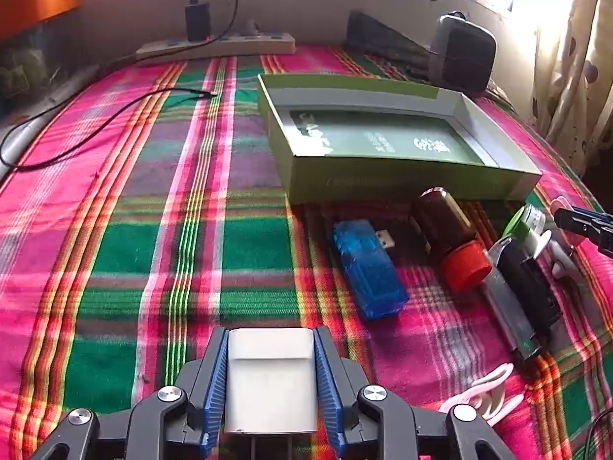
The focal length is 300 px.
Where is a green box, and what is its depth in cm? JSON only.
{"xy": [343, 137], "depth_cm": 23.8}
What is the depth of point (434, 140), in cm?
25.3
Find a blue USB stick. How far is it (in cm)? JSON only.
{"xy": [379, 293], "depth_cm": 13.3}
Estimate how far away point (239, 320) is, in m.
0.139
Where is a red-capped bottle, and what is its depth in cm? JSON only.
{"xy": [453, 244], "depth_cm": 14.0}
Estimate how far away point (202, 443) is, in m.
0.062
